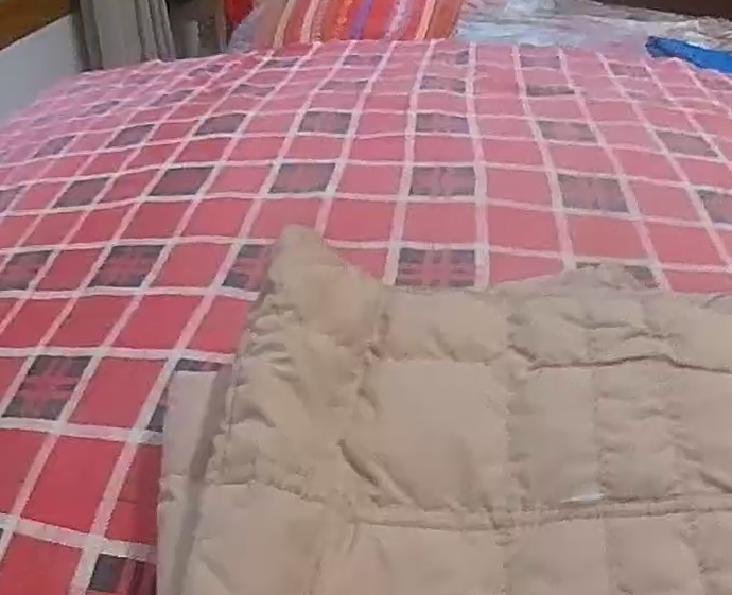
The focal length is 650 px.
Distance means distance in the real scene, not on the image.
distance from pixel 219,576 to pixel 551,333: 144 millimetres
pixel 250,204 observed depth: 426 millimetres
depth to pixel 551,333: 230 millimetres
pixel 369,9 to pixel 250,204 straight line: 1133 millimetres
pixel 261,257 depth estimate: 374 millimetres
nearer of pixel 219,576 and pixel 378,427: pixel 219,576
